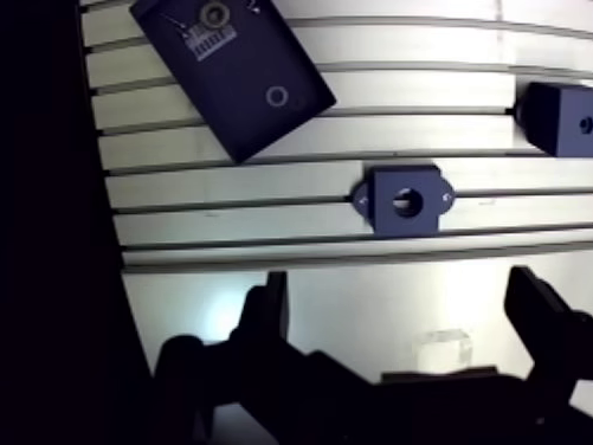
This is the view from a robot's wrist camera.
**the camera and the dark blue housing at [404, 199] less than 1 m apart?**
yes

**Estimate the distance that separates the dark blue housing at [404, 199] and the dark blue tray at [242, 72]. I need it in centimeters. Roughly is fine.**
23 cm

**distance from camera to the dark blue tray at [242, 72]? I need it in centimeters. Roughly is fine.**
46 cm

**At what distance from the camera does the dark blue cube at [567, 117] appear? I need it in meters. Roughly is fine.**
0.40 m

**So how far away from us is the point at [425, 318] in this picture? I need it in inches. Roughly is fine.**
22 in

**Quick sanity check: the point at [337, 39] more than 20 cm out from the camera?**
yes

